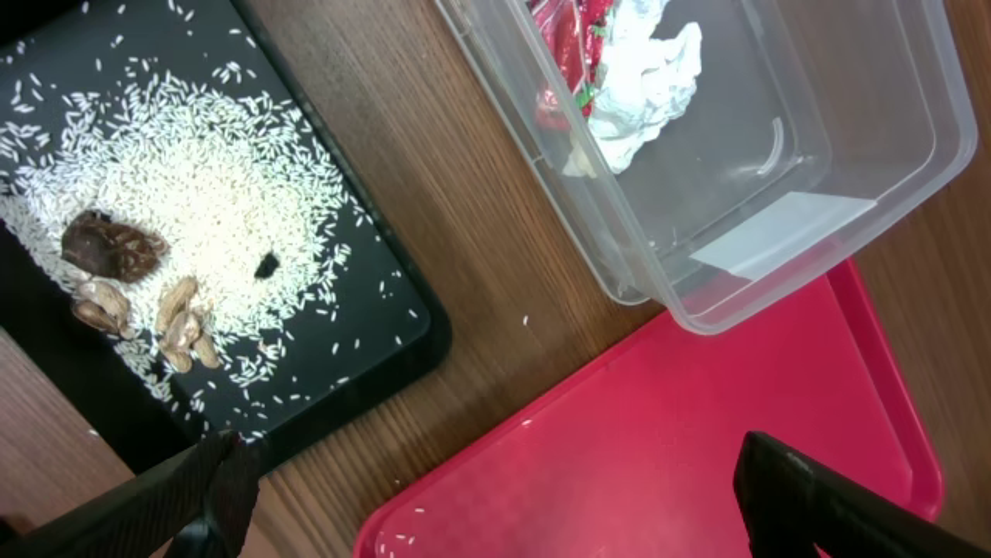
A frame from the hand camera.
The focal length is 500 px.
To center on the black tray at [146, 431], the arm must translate left.
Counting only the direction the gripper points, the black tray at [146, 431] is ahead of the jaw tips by 15.4 centimeters.
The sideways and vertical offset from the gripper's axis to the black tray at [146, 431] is 20.7 centimeters left and 13.8 centimeters down.
